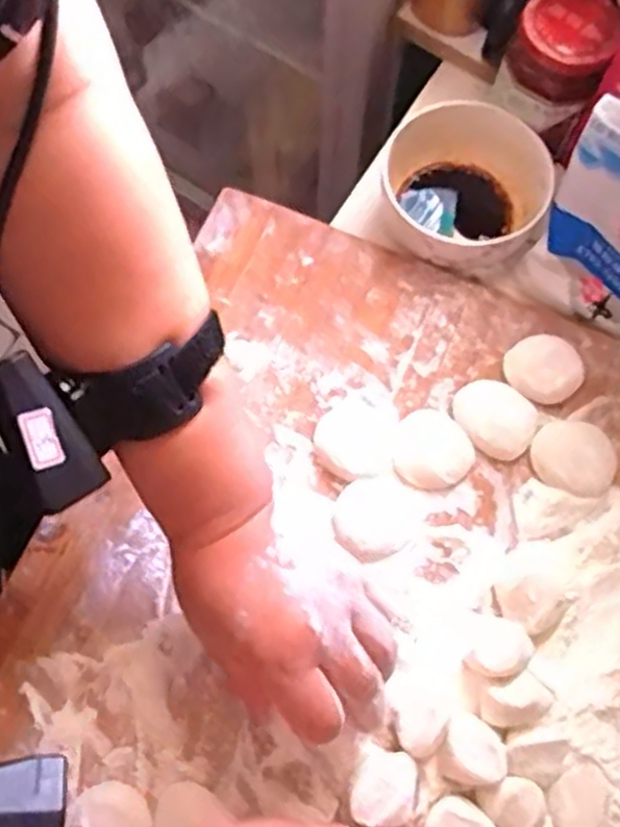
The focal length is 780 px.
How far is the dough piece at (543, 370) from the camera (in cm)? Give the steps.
Edge pixels: (501, 370), (585, 370)
True size: about 5.3 cm
Apparent size = 585 - 501 = 84 px
Depth = focal length * true size / apparent size = 780 * 5.3 / 84 = 49.2 cm
